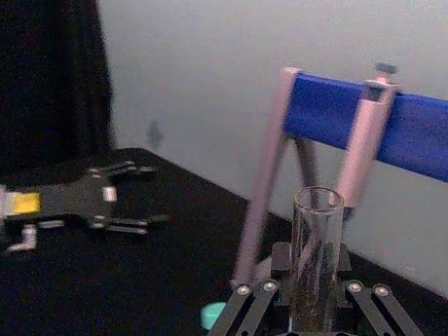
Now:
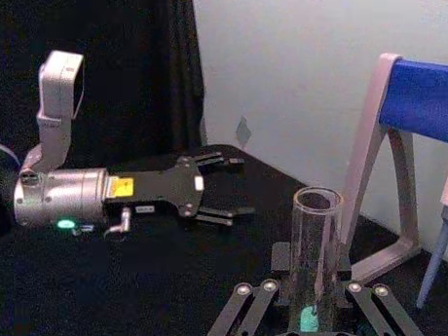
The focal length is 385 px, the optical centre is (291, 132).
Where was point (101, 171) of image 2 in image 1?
[1, 188]
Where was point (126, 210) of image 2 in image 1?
[30, 227]
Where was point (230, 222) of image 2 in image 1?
[144, 231]
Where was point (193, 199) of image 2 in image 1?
[103, 210]
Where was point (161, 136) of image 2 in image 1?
[63, 141]
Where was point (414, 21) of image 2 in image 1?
[315, 35]
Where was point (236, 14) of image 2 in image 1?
[144, 15]
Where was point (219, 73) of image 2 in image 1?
[128, 75]
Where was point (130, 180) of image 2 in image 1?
[34, 195]
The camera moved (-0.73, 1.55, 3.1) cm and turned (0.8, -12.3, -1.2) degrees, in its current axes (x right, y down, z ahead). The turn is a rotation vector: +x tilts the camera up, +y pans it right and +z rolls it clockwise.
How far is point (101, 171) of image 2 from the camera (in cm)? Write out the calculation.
Same point in image 1: (1, 188)
Lens distortion: too large to triangulate
Depth by eye ≈ 39.3 cm
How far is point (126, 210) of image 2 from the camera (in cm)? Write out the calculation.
Same point in image 1: (30, 227)
Lens distortion: small
Corrected for the turn = (30, 227) rotated by (-0.8, 12.3, 1.2) degrees = (134, 218)
Disparity in x = 134 − 126 = 8 px, too small to triangulate
Depth by eye ≈ 38.5 cm
